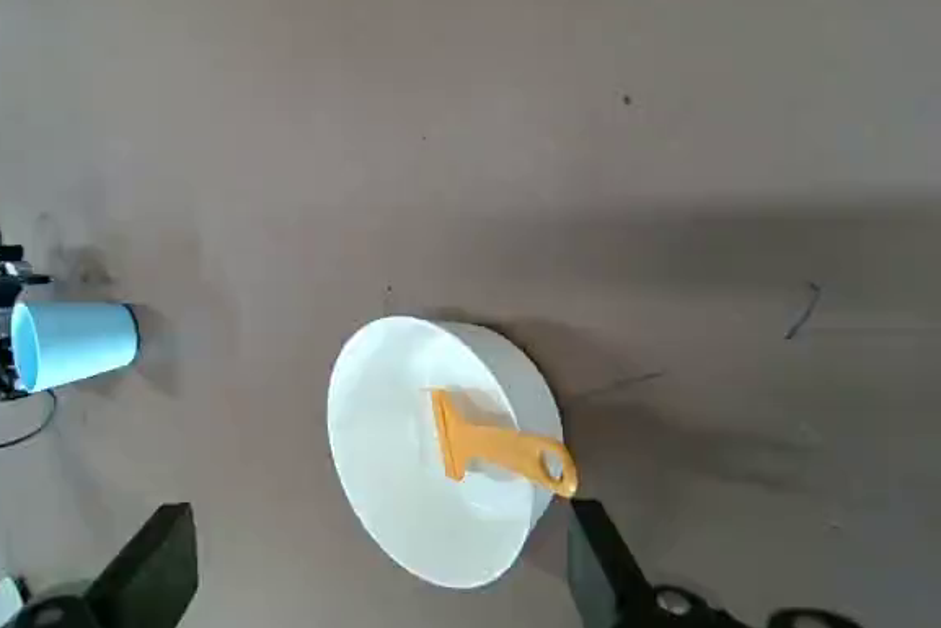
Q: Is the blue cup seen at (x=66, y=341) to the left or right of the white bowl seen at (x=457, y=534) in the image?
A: left
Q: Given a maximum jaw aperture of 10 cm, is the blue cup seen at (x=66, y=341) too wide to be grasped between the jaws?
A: nope
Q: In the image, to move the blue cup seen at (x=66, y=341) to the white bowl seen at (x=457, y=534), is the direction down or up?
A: down
